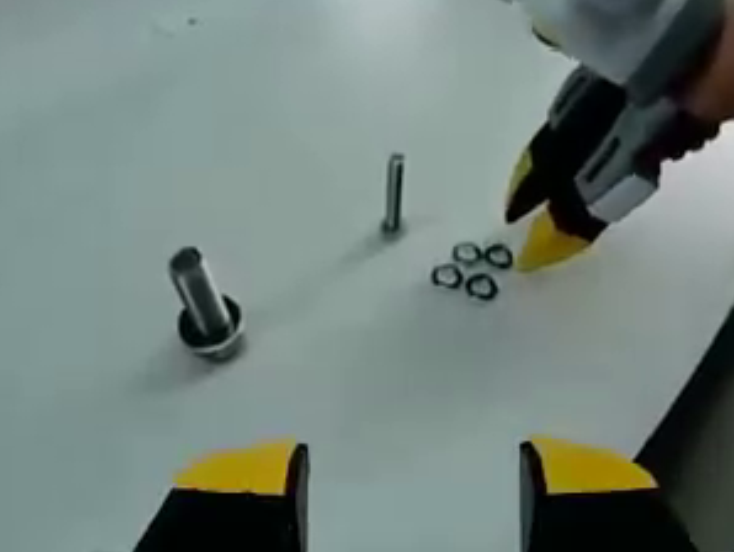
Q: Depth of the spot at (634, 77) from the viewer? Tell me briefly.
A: The estimated depth of the spot at (634, 77) from the camera is 176 mm.
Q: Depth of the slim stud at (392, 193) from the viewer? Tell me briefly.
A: The estimated depth of the slim stud at (392, 193) from the camera is 302 mm.
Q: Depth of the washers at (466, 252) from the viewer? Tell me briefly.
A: The estimated depth of the washers at (466, 252) from the camera is 320 mm.
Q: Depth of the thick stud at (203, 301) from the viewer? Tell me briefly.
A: The estimated depth of the thick stud at (203, 301) from the camera is 243 mm.
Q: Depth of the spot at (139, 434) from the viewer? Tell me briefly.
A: The estimated depth of the spot at (139, 434) from the camera is 247 mm.
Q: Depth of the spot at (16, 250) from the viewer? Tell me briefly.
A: The estimated depth of the spot at (16, 250) from the camera is 320 mm.
